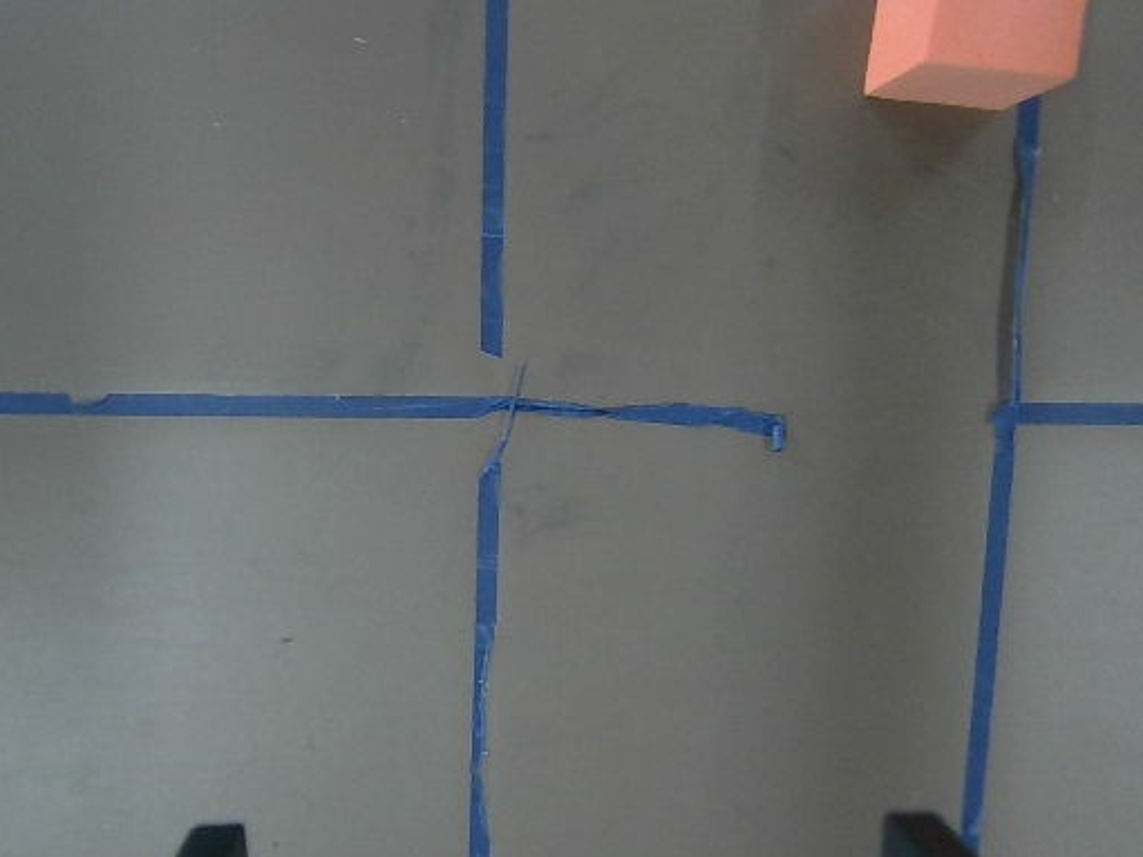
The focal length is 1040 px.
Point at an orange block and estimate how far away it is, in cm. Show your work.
Location: (980, 12)
Edge pixels: (878, 1), (1083, 23)
Apparent span = √((1083 - 878)² + (23 - 1)²) = 206 px
Physical span ≈ 8.1 cm
Depth = focal length × physical span / apparent span = 1040 × 8.1 / 206 = 40.9 cm
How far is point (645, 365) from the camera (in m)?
0.47
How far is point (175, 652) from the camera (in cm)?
48.1
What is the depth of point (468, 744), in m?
0.49
